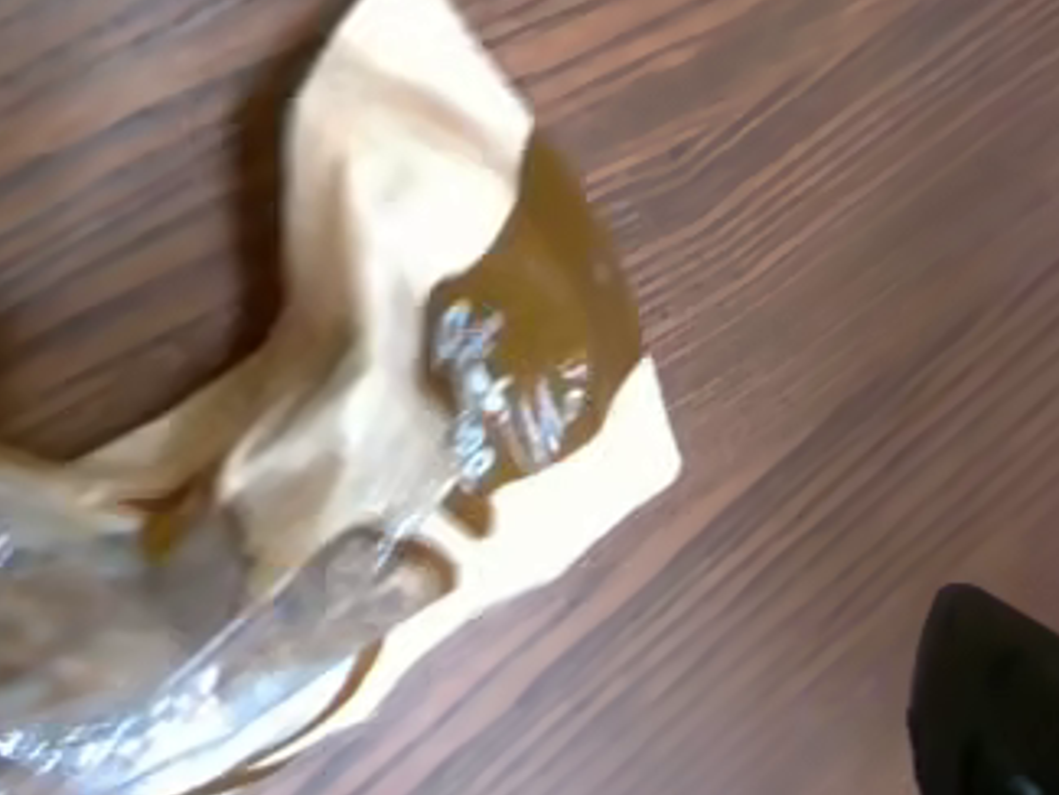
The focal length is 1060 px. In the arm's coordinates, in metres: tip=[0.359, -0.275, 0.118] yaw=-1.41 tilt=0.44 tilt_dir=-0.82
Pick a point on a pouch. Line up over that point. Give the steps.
Pouch: pixel (317, 448)
Going straight down, the gripper lands at: (143, 310)
Offset right in the image ≈ 0.024 m
Offset up in the image ≈ -0.017 m
Image right, in the arm's axes = (cos(yaw), sin(yaw)) = (cos(-1.41), sin(-1.41)) = (0.160, -0.987)
Image up, in the arm's axes = (-sin(yaw), cos(yaw)) = (0.987, 0.160)
Move = offset right × image right + offset up × image up = 0.024 × (0.160, -0.987) + (-0.017) × (0.987, 0.160) = (-0.013, -0.026) m
Goal = tip + move = (0.359, -0.275) + (-0.013, -0.026) = (0.346, -0.301) m
Length of the move = √((-0.013)² + (-0.026)²) = 0.029 m
Lined up already (within 0.02 m)? 0.029 ≥ 0.02, so no
